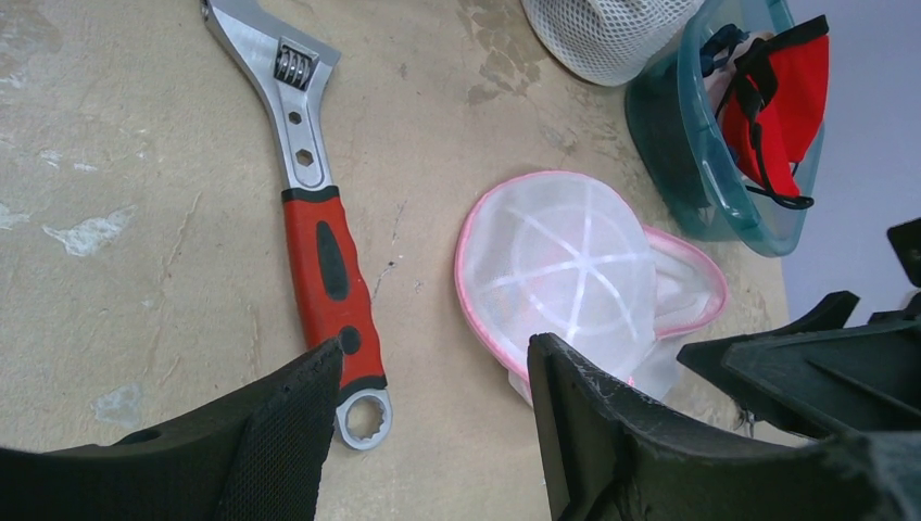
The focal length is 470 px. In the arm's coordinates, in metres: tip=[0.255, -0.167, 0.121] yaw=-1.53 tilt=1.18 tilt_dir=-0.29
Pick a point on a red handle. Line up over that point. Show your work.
Red handle: at (330, 288)
Where the gripper would land: (312, 354)
Gap right in the picture ≈ 0.000 m
Gap up in the picture ≈ 0.032 m
Picture right, in the arm's axes = (cos(yaw), sin(yaw)) = (cos(-1.53), sin(-1.53)) = (0.041, -0.999)
Picture up, in the arm's axes = (-sin(yaw), cos(yaw)) = (0.999, 0.041)
Move = gap right × picture right + gap up × picture up = 0.000 × (0.041, -0.999) + 0.032 × (0.999, 0.041) = (0.032, 0.001) m
New position = tip + move = (0.255, -0.167) + (0.032, 0.001) = (0.287, -0.166) m
Length of the move = √(0.032² + 0.001²) = 0.032 m
Already lined up (within 0.02 m)? 0.032 ≥ 0.02, so no
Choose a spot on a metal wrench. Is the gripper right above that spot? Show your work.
Metal wrench: at (286, 62)
Where the gripper would land: (312, 354)
Gap right in the picture ≈ -0.032 m
Gap up in the picture ≈ 0.143 m
Picture right, in the arm's axes = (cos(yaw), sin(yaw)) = (cos(-1.53), sin(-1.53)) = (0.041, -0.999)
Picture up, in the arm's axes = (-sin(yaw), cos(yaw)) = (0.999, 0.041)
Move = gap right × picture right + gap up × picture up = -0.032 × (0.041, -0.999) + 0.143 × (0.999, 0.041) = (0.142, 0.038) m
New position = tip + move = (0.255, -0.167) + (0.142, 0.038) = (0.397, -0.129) m
Length of the move = √(0.142² + 0.038²) = 0.147 m
Lined up (within 0.02 m)? 0.147 ≥ 0.02, so no
